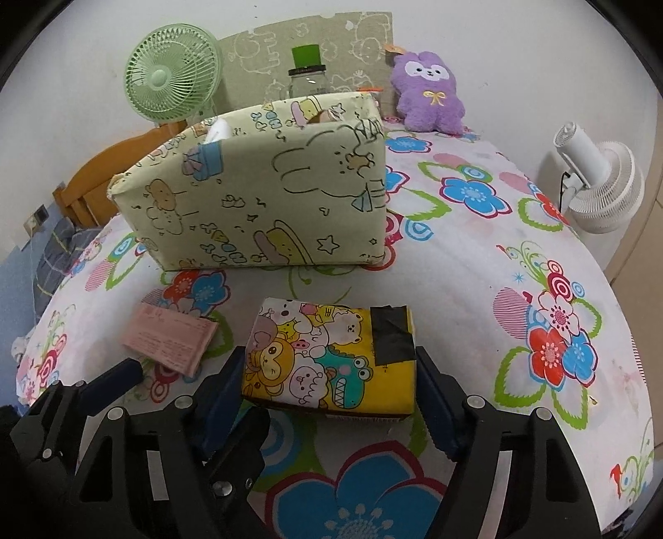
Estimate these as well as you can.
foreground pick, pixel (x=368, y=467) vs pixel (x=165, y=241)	pixel (x=368, y=467)
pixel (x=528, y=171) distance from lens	20 inches
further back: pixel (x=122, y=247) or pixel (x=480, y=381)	pixel (x=122, y=247)
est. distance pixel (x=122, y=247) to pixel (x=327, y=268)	11 inches
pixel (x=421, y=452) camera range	4 inches
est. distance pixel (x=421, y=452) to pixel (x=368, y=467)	1 inch
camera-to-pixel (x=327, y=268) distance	7 inches
